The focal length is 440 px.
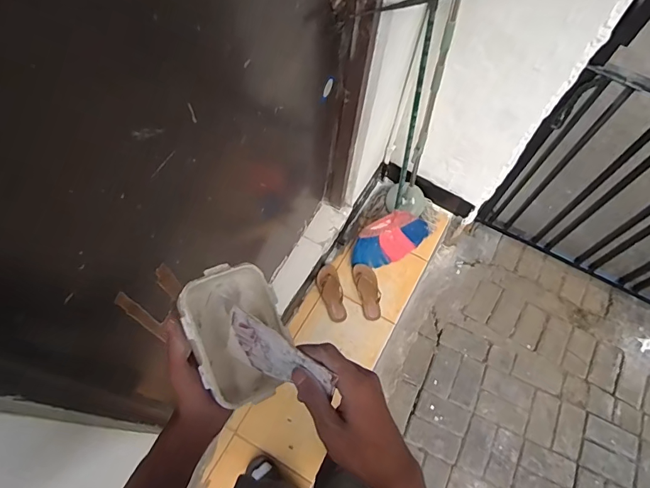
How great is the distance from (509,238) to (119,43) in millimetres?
2028

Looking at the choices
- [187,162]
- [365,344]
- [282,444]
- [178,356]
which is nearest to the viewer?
[178,356]

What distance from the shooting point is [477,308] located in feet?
6.508

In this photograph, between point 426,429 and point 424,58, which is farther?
point 426,429

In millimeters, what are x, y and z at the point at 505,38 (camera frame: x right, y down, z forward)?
(464, -531, 1122)

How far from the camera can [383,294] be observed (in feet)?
5.499

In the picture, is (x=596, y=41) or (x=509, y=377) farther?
(x=509, y=377)

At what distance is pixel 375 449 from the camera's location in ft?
1.209

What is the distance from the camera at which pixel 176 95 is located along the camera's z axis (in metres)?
0.574

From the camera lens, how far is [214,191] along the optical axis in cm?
80.9

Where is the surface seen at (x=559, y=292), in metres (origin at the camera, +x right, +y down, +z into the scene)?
(1.086, 0.222, 2.012)

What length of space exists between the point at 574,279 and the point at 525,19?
138.7 cm

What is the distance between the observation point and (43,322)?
0.540 meters

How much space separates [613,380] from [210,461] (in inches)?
65.39

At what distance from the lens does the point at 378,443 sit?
0.370 meters

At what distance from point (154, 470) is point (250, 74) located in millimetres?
589

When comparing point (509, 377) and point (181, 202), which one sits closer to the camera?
point (181, 202)

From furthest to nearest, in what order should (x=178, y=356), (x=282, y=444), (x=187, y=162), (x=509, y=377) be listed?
1. (x=509, y=377)
2. (x=282, y=444)
3. (x=187, y=162)
4. (x=178, y=356)

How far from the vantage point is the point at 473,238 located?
83.90 inches

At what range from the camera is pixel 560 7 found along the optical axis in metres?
0.984

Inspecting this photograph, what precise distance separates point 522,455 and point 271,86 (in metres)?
1.675

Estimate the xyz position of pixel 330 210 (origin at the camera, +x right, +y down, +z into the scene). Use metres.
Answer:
(0.020, -0.128, 1.659)

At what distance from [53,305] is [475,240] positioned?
1.917 metres
